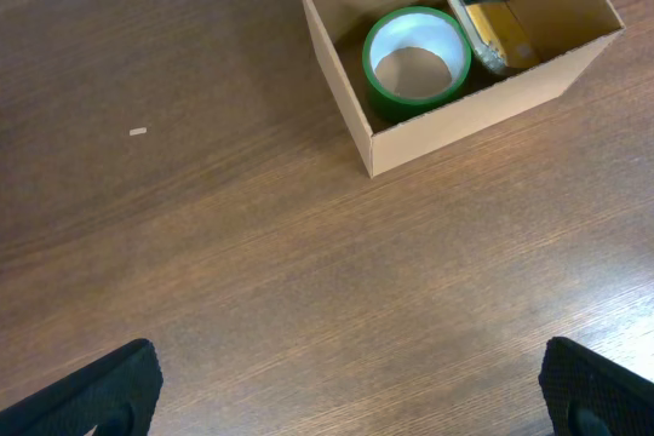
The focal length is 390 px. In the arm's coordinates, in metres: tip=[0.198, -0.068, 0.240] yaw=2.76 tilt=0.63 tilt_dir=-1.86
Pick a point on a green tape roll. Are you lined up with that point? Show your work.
Green tape roll: at (416, 28)
Spot straight below the gripper: (374, 307)
Offset right in the image ≈ 0.036 m
Offset up in the image ≈ 0.243 m
Image right, in the arm's axes = (cos(yaw), sin(yaw)) = (cos(2.76), sin(2.76)) = (-0.928, 0.372)
Image up, in the arm's axes = (-sin(yaw), cos(yaw)) = (-0.372, -0.928)
Move = offset right * image right + offset up * image up = 0.036 * (-0.928, 0.372) + 0.243 * (-0.372, -0.928) = (-0.124, -0.212) m
New position = tip + move = (0.198, -0.068) + (-0.124, -0.212) = (0.074, -0.280) m
Distance to move = sqrt((-0.124)^2 + (-0.212)^2) = 0.246 m
Lined up (within 0.02 m)? 0.246 >= 0.02, so no
